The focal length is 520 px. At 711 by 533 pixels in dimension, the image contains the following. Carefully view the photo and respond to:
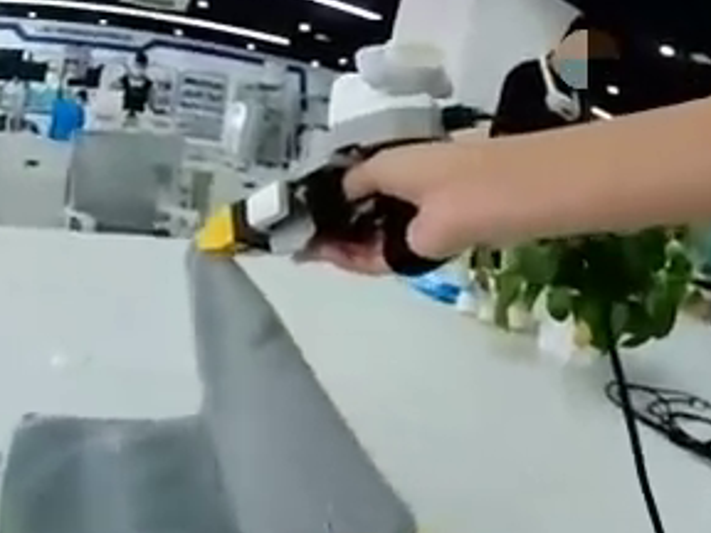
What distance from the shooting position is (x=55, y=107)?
2.985 meters

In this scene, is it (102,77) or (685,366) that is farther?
(102,77)

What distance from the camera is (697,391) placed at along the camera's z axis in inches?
32.62

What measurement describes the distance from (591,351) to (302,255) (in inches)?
25.71

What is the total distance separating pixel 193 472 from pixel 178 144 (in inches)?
97.97

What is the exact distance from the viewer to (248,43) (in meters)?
5.814

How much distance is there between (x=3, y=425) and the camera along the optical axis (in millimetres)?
362

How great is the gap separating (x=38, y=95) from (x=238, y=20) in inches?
98.42

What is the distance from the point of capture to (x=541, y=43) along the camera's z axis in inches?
136.35

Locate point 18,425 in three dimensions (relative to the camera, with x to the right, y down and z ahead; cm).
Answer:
(-29.6, 12.8, 36.9)

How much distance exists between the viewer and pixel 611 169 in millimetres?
204

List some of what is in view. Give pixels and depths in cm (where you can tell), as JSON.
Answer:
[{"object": "grey towel", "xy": [124, 519], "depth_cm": 30.8}, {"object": "potted plant", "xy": [593, 277], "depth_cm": 74.5}, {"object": "black cable", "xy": [643, 477]}]

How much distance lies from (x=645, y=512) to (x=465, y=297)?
619mm

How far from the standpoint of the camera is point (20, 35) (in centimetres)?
498.3

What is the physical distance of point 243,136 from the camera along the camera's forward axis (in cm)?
357.6

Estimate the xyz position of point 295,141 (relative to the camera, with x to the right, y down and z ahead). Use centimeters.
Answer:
(-44.7, -89.9, 370.9)

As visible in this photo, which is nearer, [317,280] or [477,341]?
[477,341]

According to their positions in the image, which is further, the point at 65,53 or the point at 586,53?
the point at 65,53
